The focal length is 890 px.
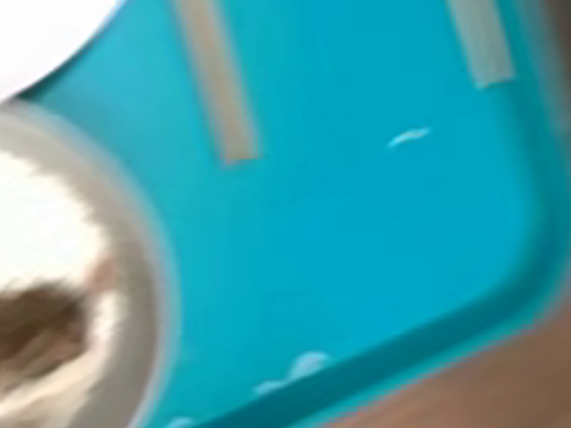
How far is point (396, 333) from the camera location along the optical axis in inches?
13.18

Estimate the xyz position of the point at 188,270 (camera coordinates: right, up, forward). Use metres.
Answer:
(-0.033, -0.020, 0.313)

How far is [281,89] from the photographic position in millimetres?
325

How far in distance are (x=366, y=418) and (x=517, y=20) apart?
165mm

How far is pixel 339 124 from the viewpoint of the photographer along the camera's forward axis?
33.1 centimetres

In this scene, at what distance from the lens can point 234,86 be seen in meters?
0.320

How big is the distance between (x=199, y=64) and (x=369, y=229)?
0.085m

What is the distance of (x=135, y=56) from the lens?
310mm

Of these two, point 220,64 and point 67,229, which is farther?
point 220,64

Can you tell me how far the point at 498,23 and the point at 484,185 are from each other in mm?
63

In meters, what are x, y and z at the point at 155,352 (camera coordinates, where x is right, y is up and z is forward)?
(-0.038, -0.041, 0.265)

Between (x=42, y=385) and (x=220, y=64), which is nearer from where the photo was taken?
(x=42, y=385)

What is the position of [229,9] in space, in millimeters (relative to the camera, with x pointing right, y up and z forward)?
(-19, 70, 321)

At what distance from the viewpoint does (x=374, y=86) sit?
33.6cm

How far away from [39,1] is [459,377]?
20.1cm

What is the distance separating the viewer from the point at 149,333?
26.9 cm

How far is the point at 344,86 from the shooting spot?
332 mm

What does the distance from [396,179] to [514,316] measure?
70 mm

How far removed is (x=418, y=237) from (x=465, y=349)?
46 mm

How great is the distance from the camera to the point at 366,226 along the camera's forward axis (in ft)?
1.093
